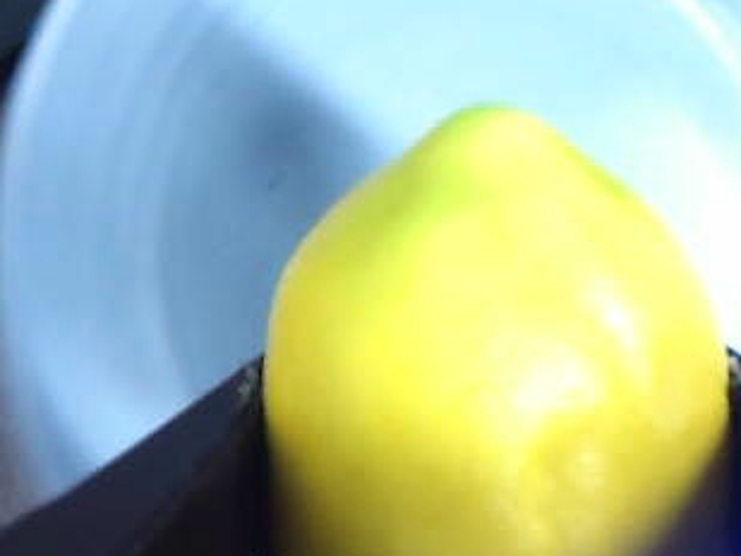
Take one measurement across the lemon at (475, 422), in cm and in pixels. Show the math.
Real size: about 4.8 cm
Opposite edges: (267, 422), (727, 422)
Apparent size = 727 - 267 = 460 px
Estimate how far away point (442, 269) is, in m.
0.109
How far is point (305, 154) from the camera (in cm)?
25.3
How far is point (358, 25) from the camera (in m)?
0.252
